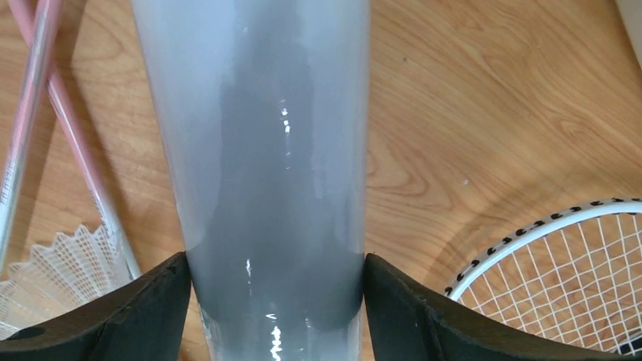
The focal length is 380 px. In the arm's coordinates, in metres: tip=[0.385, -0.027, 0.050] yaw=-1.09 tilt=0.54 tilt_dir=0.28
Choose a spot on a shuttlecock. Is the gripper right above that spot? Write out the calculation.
Shuttlecock: pixel (73, 270)
Going straight down, the gripper lands at: (276, 260)
Error right in the image ≈ -0.093 m
Error up in the image ≈ -0.020 m
Image right, in the arm's axes = (cos(yaw), sin(yaw)) = (cos(-1.09), sin(-1.09)) = (0.462, -0.887)
Image up, in the arm's axes = (-sin(yaw), cos(yaw)) = (0.887, 0.462)
Move = error right · image right + error up · image up = -0.093 · (0.462, -0.887) + (-0.020) · (0.887, 0.462) = (-0.061, 0.073) m
Goal = tip + move = (0.385, -0.027) + (-0.061, 0.073) = (0.324, 0.046) m
Length of the move = √((-0.061)² + 0.073²) = 0.095 m
Lined up (within 0.02 m)? 0.095 ≥ 0.02, so no
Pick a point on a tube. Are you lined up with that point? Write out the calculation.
Tube: pixel (258, 62)
Going straight down, the gripper lands at: (276, 260)
Error right in the image ≈ -0.009 m
Error up in the image ≈ 0.071 m
Image right, in the arm's axes = (cos(yaw), sin(yaw)) = (cos(-1.09), sin(-1.09)) = (0.462, -0.887)
Image up, in the arm's axes = (-sin(yaw), cos(yaw)) = (0.887, 0.462)
Move = error right · image right + error up · image up = -0.009 · (0.462, -0.887) + 0.071 · (0.887, 0.462) = (0.059, 0.041) m
Goal = tip + move = (0.385, -0.027) + (0.059, 0.041) = (0.444, 0.014) m
Length of the move = √(0.059² + 0.041²) = 0.072 m
Lined up (within 0.02 m)? 0.072 ≥ 0.02, so no
